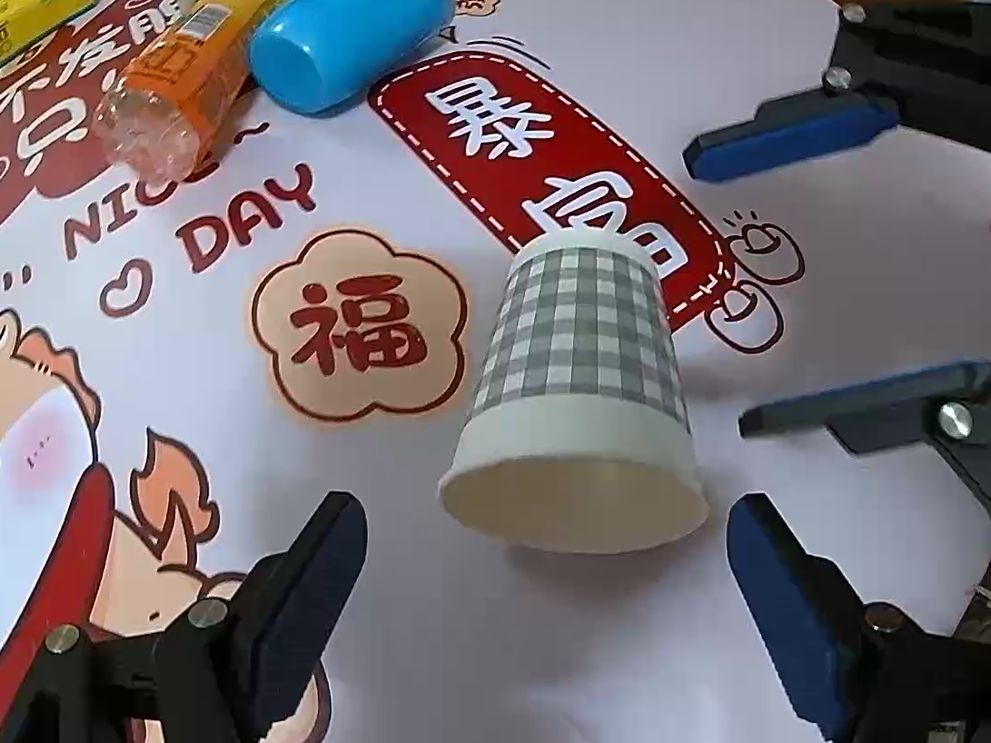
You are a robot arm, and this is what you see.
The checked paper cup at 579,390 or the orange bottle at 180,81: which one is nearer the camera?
Closer: the checked paper cup
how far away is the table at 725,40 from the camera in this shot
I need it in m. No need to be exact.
It's about 0.36 m away.
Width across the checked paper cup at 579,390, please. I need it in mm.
Around 55 mm across.
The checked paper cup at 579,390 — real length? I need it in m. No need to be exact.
0.09 m end to end.
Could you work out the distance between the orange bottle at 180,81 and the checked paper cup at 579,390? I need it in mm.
~214 mm
